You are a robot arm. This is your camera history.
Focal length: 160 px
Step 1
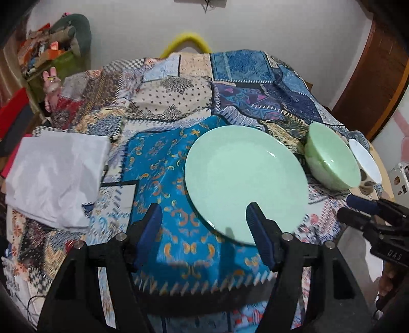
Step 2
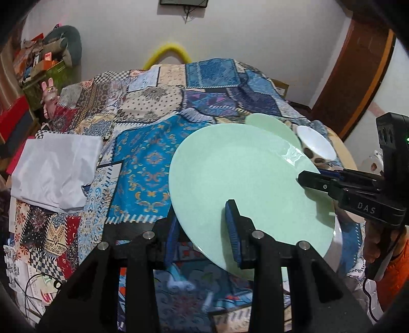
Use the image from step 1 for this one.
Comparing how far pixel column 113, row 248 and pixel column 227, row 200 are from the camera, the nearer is pixel column 113, row 248.
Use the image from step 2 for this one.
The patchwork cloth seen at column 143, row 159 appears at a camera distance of 28.0 centimeters.
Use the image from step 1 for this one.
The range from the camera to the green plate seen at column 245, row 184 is 20.4 centimeters.
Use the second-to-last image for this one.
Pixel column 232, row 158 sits 22.6 centimeters from the camera.
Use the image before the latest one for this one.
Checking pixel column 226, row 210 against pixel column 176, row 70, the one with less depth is pixel column 226, row 210.
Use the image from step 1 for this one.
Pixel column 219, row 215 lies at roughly 16.6 centimeters from the camera.
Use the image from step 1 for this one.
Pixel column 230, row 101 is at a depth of 35.8 centimeters.
